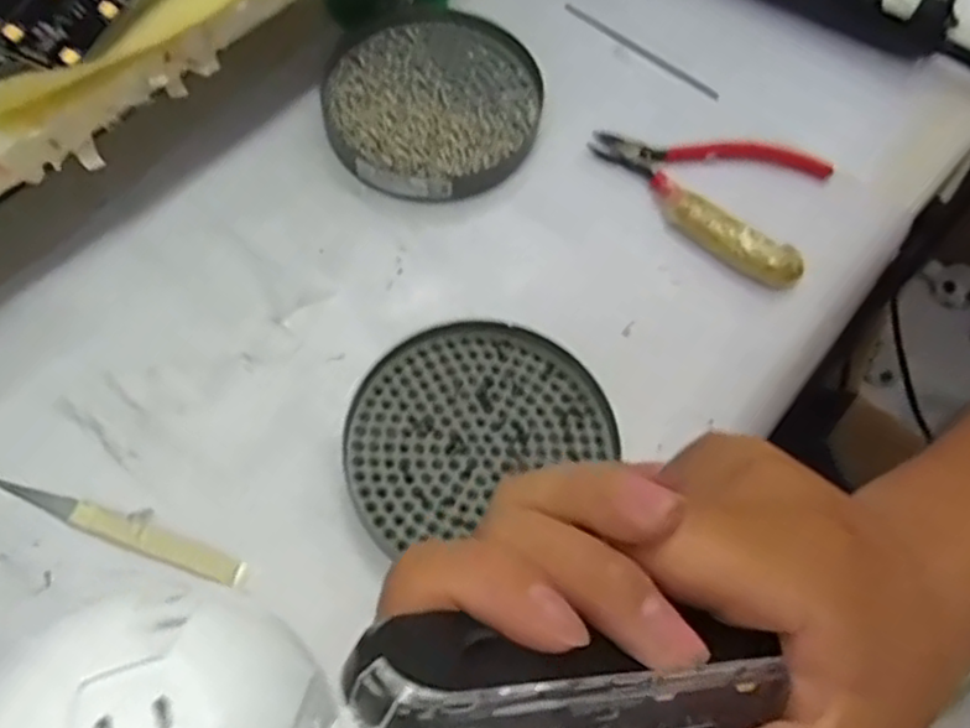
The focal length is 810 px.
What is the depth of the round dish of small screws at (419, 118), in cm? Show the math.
Edges: (320, 102), (544, 102)
True size across the line of sight ≈ 11.7 cm
Size in the image = 544 − 320 = 224 px
Depth = focal length × true size / size in the image = 810 × 11.7 / 224 = 42.3 cm
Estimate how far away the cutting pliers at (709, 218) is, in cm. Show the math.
Edges: (592, 137), (800, 279)
True size across the line of sight ≈ 12.5 cm
Size in the image = √((800 − 592)² + (279 − 137)²) = 252 px
Depth = focal length × true size / size in the image = 810 × 12.5 / 252 = 40.2 cm
